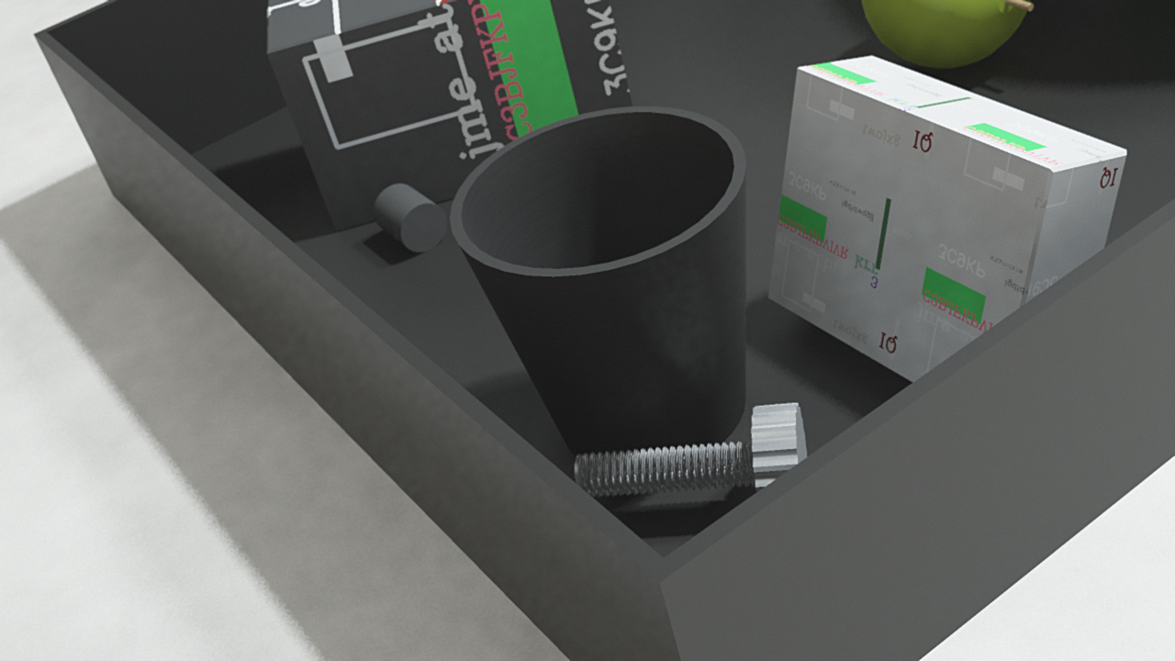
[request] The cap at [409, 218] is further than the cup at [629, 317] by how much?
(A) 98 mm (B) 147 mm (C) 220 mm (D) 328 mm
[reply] B
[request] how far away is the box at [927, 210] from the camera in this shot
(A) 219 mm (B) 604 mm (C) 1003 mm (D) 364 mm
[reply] D
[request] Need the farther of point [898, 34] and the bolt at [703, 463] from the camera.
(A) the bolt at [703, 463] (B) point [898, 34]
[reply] B
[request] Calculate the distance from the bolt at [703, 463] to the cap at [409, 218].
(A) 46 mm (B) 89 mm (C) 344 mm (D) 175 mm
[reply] D
